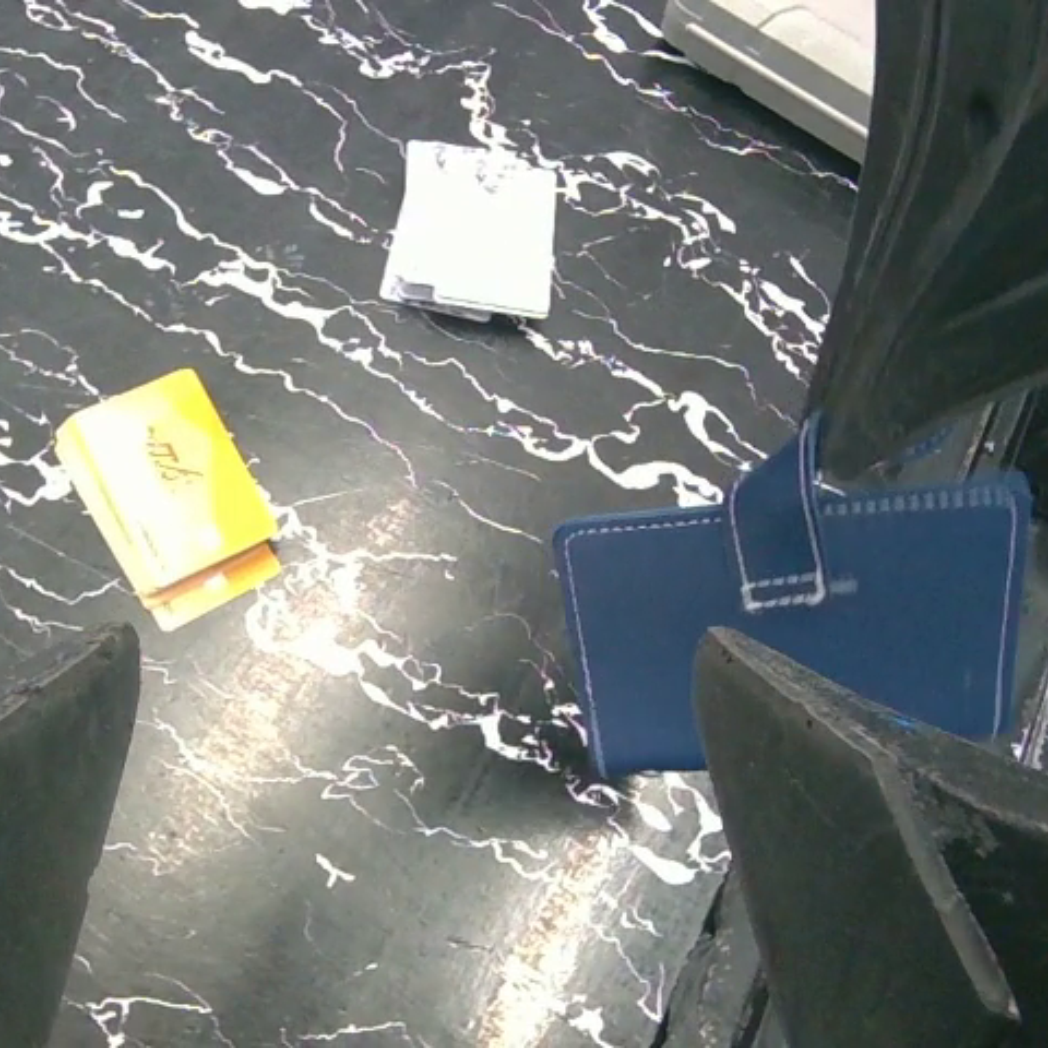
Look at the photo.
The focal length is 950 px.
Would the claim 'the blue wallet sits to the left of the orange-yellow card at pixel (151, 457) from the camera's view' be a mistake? yes
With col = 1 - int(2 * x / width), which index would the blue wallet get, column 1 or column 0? column 0
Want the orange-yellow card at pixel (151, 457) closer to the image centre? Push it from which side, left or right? left
